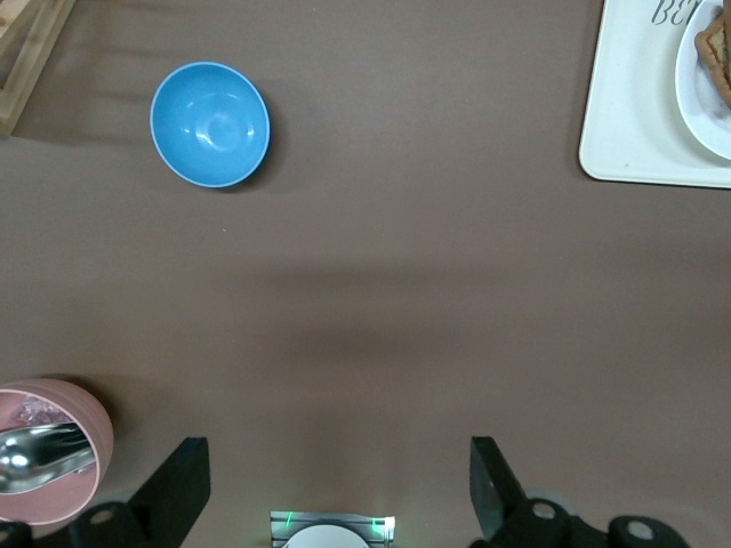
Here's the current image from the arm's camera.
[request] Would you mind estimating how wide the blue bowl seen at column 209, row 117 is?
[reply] 13.1 centimetres.
